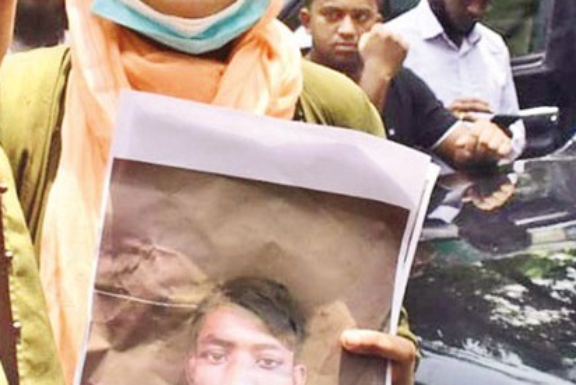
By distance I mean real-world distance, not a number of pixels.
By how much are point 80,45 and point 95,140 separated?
0.40 ft

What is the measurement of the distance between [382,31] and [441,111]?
351 millimetres

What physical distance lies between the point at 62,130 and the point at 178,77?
152 millimetres

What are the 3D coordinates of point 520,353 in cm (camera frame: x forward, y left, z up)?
(217, -35, -24)

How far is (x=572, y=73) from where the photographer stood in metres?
5.60

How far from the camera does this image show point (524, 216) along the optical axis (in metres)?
2.84

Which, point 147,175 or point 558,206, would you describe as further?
point 558,206

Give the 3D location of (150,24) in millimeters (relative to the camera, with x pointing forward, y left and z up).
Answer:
(1712, 162, 197)

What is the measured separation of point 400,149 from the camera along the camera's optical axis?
158 cm

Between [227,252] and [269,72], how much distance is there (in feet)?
0.96

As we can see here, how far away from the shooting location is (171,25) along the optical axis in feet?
5.62

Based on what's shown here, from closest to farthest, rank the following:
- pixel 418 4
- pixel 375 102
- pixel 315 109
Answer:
pixel 315 109, pixel 375 102, pixel 418 4

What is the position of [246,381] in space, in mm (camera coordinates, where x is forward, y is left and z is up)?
(1546, 43, -200)

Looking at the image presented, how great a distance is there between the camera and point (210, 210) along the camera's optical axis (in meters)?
1.56

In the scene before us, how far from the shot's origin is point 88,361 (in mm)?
1543

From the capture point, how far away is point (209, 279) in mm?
1553

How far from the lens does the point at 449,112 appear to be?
4.74 m

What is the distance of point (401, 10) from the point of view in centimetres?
568

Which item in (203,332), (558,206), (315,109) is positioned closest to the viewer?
(203,332)

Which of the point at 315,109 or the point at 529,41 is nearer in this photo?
the point at 315,109

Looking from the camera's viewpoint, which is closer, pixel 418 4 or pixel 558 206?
pixel 558 206

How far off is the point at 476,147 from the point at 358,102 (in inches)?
63.9

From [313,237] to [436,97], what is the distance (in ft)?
11.3
